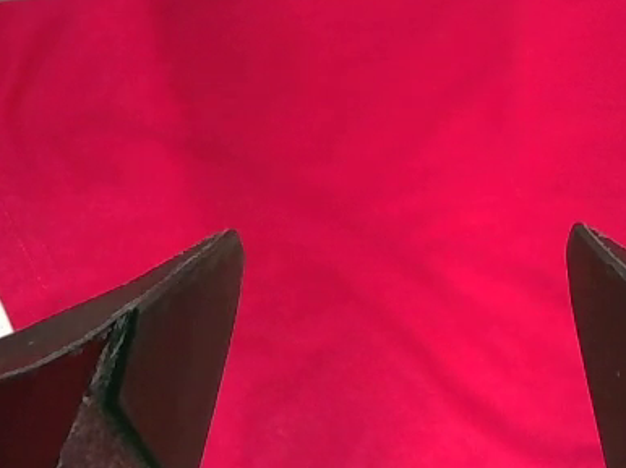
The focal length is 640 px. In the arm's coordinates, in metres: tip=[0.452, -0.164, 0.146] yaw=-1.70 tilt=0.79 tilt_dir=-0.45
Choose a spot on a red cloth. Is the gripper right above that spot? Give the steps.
Red cloth: at (401, 119)
Spot straight below the gripper: (314, 169)
Error right in the picture ≈ 0.039 m
Error up in the picture ≈ 0.020 m
Picture right, in the arm's axes = (cos(yaw), sin(yaw)) = (cos(-1.70), sin(-1.70)) = (-0.129, -0.992)
Picture up, in the arm's axes = (-sin(yaw), cos(yaw)) = (0.992, -0.129)
Move = error right * picture right + error up * picture up = 0.039 * (-0.129, -0.992) + 0.020 * (0.992, -0.129) = (0.015, -0.041) m
Target = tip + move = (0.452, -0.164) + (0.015, -0.041) = (0.467, -0.205) m
Distance to move = sqrt(0.015^2 + (-0.041)^2) = 0.044 m
Lined up (within 0.02 m)? 0.044 >= 0.02, so no
